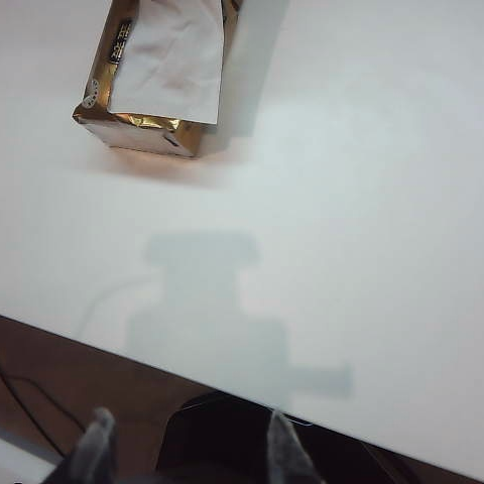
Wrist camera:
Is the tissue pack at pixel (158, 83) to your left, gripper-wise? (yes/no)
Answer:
yes
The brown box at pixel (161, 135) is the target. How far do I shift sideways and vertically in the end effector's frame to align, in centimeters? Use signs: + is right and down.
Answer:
(-5.7, 3.8)
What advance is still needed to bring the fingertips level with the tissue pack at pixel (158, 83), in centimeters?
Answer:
30.7
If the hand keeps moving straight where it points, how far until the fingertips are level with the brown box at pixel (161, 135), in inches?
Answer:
11.5
